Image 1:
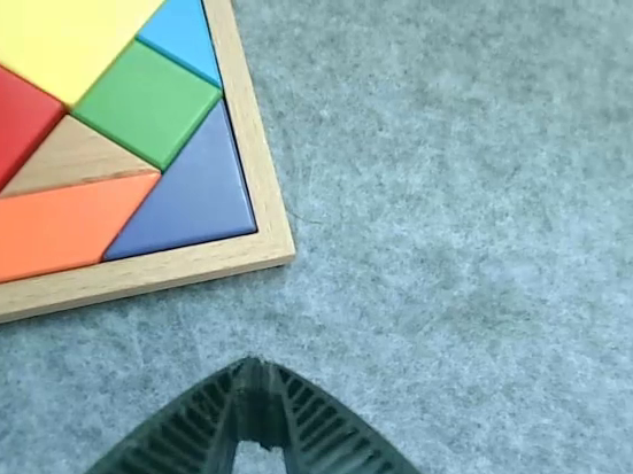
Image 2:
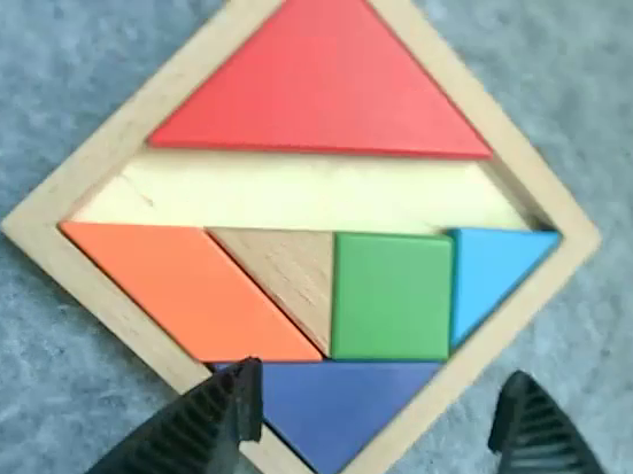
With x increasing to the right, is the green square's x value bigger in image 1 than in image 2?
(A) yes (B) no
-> B
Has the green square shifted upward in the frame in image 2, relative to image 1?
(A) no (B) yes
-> A
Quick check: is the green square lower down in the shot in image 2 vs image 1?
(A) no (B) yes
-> B
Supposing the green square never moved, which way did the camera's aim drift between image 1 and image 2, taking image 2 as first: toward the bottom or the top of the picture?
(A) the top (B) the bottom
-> B
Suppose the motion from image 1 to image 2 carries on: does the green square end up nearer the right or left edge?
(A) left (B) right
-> B
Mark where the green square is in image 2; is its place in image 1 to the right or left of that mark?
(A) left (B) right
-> A
